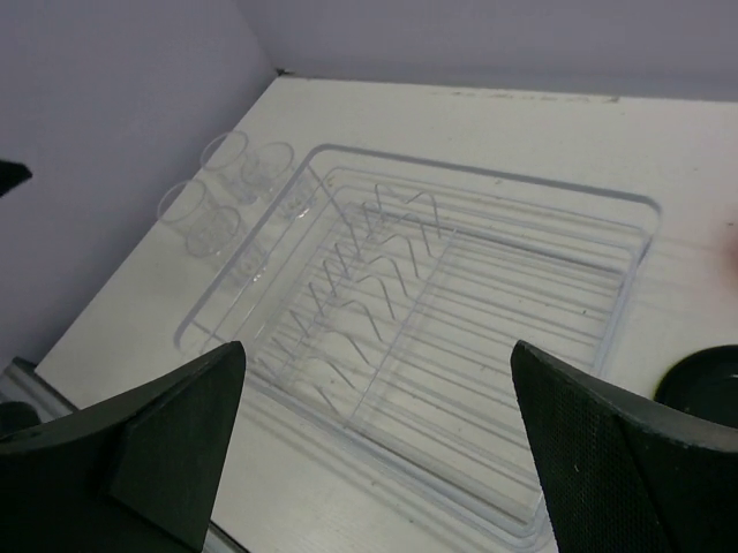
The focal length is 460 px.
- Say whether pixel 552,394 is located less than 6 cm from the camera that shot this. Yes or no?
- no
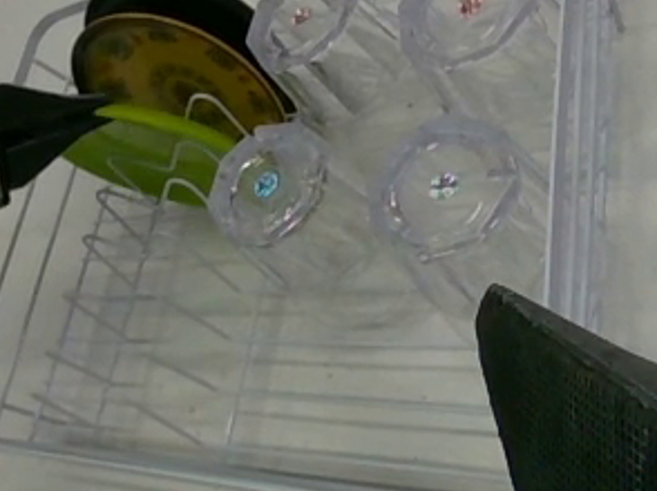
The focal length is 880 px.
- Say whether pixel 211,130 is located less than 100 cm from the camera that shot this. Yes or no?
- yes
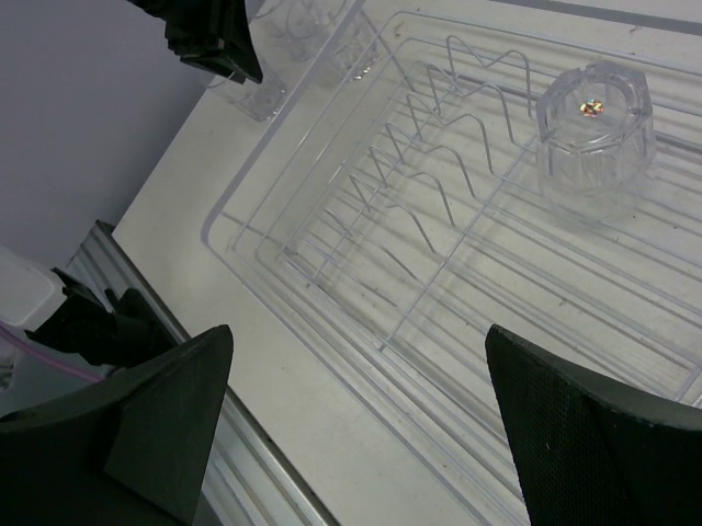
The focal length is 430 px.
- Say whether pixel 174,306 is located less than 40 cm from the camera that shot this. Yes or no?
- no
